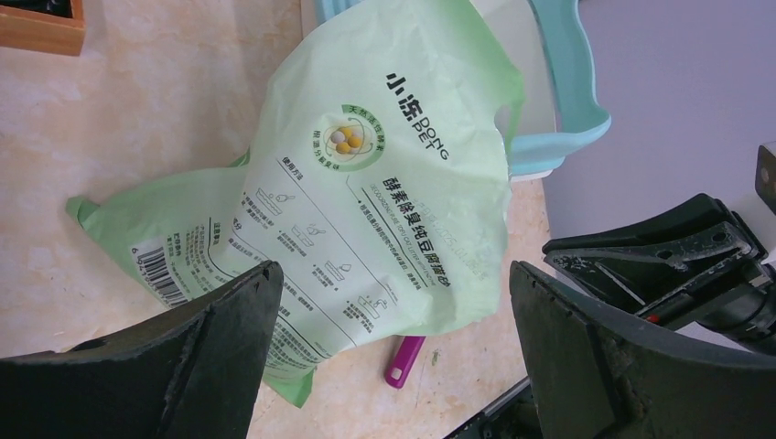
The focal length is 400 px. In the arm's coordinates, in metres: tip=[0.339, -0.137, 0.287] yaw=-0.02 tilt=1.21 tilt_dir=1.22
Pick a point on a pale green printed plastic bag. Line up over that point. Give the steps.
Pale green printed plastic bag: pixel (364, 197)
Where the gripper would land: (194, 291)
Gap right in the picture ≈ 0.064 m
Gap up in the picture ≈ 0.062 m
Picture right, in the arm's axes = (cos(yaw), sin(yaw)) = (cos(-0.02), sin(-0.02)) = (1.000, -0.020)
Picture up, in the arm's axes = (-sin(yaw), cos(yaw)) = (0.020, 1.000)
Move = gap right × picture right + gap up × picture up = 0.064 × (1.000, -0.020) + 0.062 × (0.020, 1.000) = (0.065, 0.061) m
Goal = tip + move = (0.339, -0.137) + (0.065, 0.061) = (0.404, -0.076) m
Distance to move = √(0.065² + 0.061²) = 0.089 m
Already lined up (within 0.02 m)? 0.089 ≥ 0.02, so no
